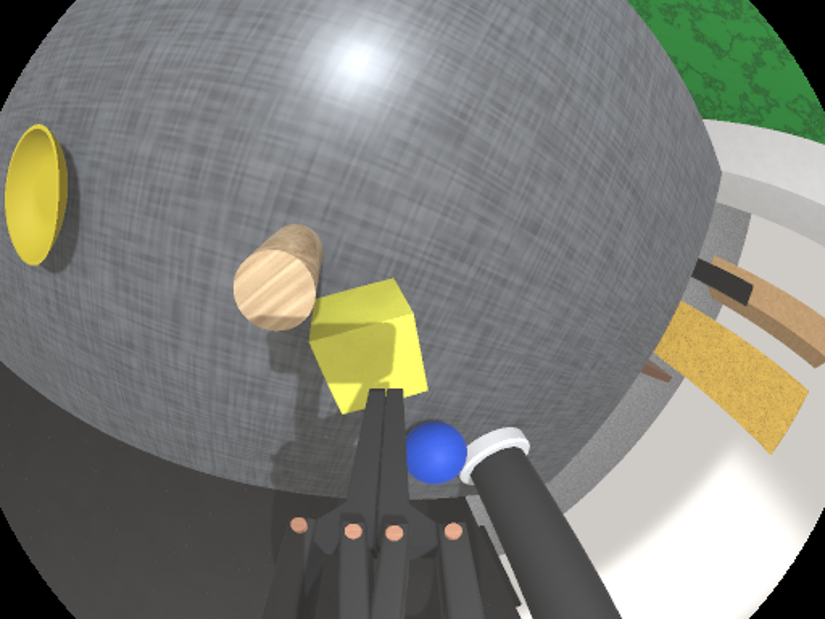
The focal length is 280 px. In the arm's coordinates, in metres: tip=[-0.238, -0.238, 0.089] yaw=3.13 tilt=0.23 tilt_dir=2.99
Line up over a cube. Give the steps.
Cube: pixel (366, 344)
Spot straight below the gripper: (378, 365)
Error right in the picture ≈ -0.005 m
Error up in the picture ≈ 0.014 m
Picture right, in the arm's axes = (cos(yaw), sin(yaw)) = (cos(3.13), sin(3.13)) = (-1.000, 0.012)
Picture up, in the arm's axes = (-sin(yaw), cos(yaw)) = (-0.012, -1.000)
Move = error right × picture right + error up × picture up = -0.005 × (-1.000, 0.012) + 0.014 × (-0.012, -1.000) = (0.005, -0.014) m
Target = tip + move = (-0.238, -0.238) + (0.005, -0.014) = (-0.233, -0.252) m
Distance to move = √(0.005² + (-0.014)²) = 0.015 m
Lined up before moving (within 0.02 m)? 0.015 < 0.02, so yes
